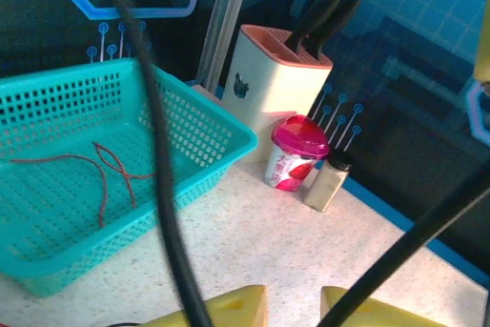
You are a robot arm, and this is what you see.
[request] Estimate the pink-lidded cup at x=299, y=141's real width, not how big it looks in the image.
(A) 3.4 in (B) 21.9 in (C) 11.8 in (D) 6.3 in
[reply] (A)
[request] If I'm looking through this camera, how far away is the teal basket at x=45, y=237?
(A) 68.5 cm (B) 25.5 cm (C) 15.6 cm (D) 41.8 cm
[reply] (D)
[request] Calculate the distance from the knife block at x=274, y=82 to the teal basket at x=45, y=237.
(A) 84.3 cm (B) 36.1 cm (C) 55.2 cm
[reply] (B)
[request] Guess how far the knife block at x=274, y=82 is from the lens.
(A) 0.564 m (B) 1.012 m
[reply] (A)
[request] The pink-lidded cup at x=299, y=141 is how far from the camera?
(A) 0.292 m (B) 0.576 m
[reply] (B)
